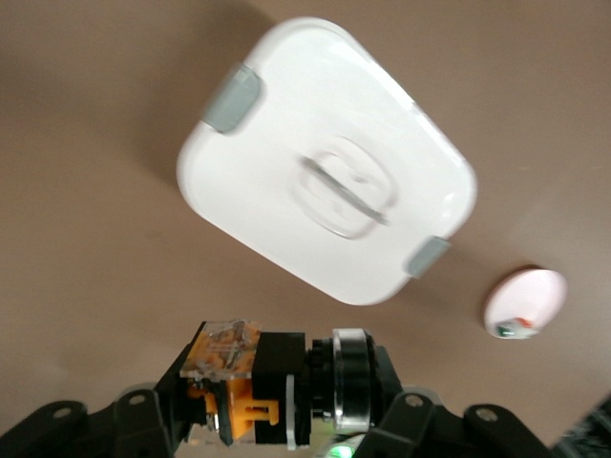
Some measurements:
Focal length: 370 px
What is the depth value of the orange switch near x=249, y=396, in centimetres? 12 cm
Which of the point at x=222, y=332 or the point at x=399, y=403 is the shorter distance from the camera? The point at x=399, y=403
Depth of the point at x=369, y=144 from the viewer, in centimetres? 40 cm
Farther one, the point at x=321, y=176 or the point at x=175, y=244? The point at x=175, y=244
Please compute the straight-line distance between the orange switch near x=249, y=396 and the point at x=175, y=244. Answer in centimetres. 49 cm
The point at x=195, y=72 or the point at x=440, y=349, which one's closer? The point at x=195, y=72
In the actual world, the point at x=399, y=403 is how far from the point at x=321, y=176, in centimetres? 31 cm
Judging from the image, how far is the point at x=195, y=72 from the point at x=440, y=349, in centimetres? 72 cm
